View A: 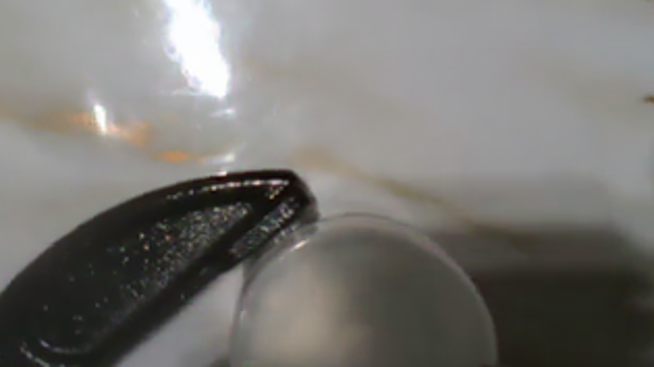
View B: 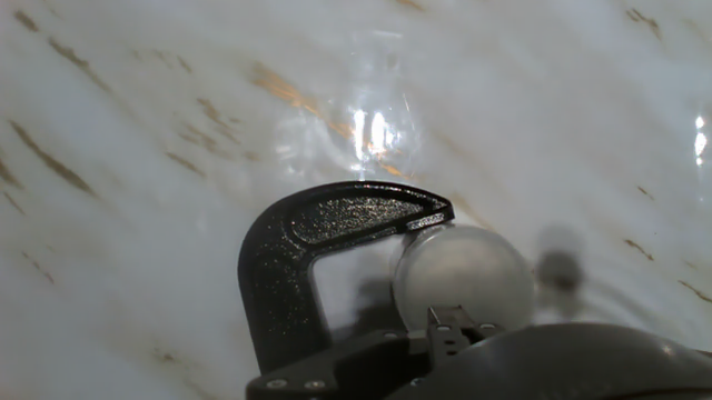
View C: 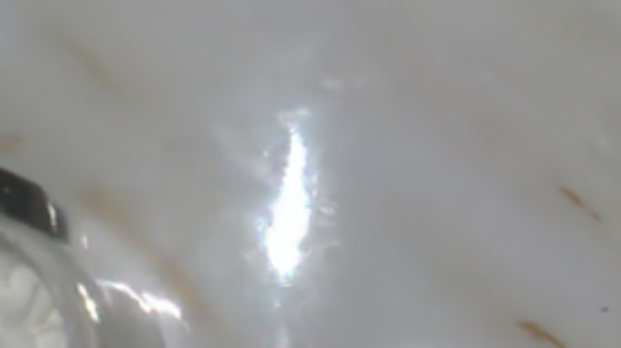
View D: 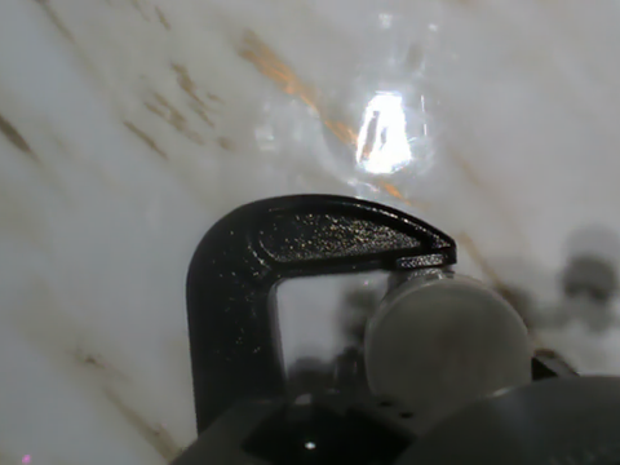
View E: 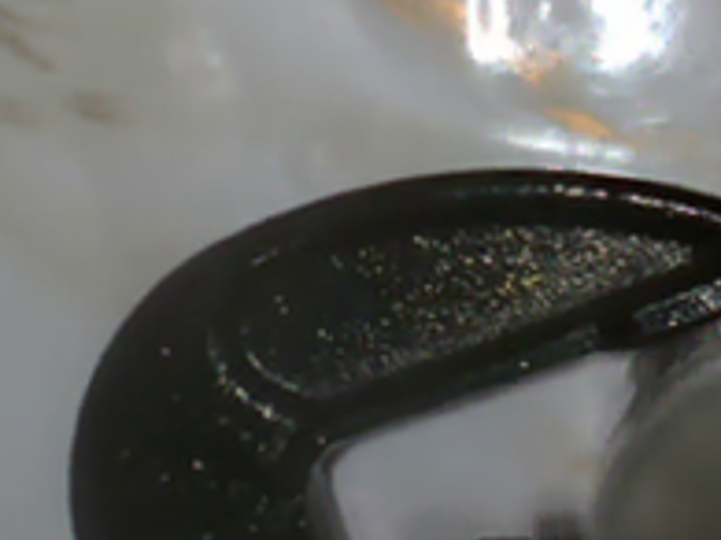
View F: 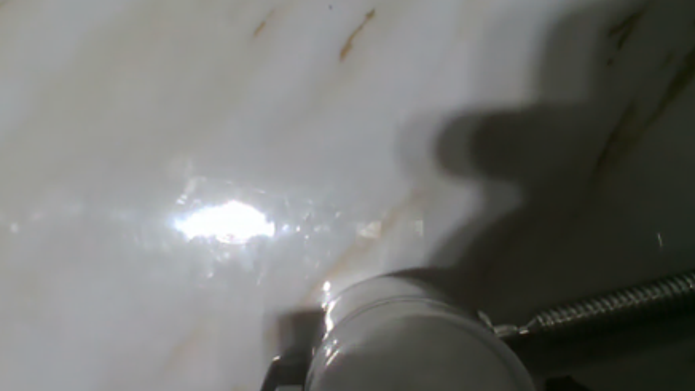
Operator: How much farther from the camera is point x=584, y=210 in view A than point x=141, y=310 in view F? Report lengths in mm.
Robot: 46mm.
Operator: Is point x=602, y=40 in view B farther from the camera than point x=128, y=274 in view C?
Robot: Yes.
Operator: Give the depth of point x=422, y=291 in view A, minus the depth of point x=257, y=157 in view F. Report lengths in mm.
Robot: -50mm.
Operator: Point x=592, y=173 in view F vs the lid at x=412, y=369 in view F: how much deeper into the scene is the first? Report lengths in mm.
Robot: 101mm.
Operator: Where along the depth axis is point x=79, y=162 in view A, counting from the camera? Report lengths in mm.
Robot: 307mm.
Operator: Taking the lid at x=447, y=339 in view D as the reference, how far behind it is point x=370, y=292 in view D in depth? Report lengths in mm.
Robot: 89mm.
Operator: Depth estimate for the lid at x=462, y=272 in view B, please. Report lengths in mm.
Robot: 251mm.
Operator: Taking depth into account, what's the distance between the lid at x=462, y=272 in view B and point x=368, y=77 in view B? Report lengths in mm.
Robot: 145mm.
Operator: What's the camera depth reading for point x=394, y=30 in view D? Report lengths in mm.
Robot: 301mm.
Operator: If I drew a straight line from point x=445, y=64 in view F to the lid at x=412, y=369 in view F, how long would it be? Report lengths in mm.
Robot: 138mm.
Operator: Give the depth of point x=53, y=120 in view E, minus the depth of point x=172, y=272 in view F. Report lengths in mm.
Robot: 46mm.
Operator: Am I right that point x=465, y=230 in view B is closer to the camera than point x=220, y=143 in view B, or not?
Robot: Yes.
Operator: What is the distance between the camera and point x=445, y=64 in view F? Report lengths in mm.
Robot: 280mm.
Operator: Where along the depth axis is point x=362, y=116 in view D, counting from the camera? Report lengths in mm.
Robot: 305mm.
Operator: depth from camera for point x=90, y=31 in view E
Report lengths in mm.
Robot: 319mm.
